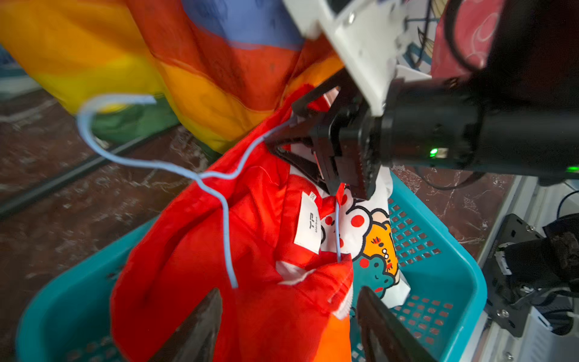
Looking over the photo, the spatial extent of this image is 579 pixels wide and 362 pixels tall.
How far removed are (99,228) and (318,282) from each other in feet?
0.999

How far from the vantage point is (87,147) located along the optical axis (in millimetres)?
321

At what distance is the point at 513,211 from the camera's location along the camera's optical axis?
1.324ft

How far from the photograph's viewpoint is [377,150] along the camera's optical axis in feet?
0.488

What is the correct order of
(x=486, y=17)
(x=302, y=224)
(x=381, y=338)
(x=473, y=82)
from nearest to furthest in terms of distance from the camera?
(x=381, y=338) < (x=473, y=82) < (x=302, y=224) < (x=486, y=17)

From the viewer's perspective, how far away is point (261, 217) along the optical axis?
188mm

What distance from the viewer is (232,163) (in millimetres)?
194

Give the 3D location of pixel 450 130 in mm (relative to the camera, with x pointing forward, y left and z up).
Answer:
(121, -97, 28)

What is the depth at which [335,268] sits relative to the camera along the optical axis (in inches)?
6.40

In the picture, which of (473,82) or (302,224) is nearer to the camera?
(473,82)

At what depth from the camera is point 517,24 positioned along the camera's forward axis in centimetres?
8.3

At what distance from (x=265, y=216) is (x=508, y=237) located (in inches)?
17.97

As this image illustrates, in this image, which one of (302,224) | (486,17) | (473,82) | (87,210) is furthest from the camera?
(87,210)

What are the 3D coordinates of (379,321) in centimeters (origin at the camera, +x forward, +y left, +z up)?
(7.2, -3.2, -4.7)

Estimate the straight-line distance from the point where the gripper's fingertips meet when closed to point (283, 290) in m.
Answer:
0.062

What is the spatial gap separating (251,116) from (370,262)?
18.6 cm

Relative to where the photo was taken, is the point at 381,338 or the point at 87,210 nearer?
the point at 381,338

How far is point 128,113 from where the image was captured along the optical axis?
0.275 m

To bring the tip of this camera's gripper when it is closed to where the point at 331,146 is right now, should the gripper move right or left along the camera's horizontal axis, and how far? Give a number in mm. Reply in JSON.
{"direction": "right", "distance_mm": 28}

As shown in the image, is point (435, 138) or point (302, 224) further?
point (302, 224)

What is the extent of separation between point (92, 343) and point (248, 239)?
0.557 feet

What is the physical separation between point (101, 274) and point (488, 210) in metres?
0.593

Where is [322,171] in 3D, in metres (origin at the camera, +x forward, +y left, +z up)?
(0.157, -0.026, 0.006)

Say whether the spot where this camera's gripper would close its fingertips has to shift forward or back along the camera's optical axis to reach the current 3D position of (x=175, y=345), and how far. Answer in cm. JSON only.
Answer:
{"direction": "back", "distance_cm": 3.2}

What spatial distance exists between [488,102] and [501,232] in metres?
0.402

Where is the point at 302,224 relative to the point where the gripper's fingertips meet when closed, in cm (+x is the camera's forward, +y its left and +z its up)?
(8.2, -1.2, 1.4)

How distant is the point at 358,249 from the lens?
205 mm
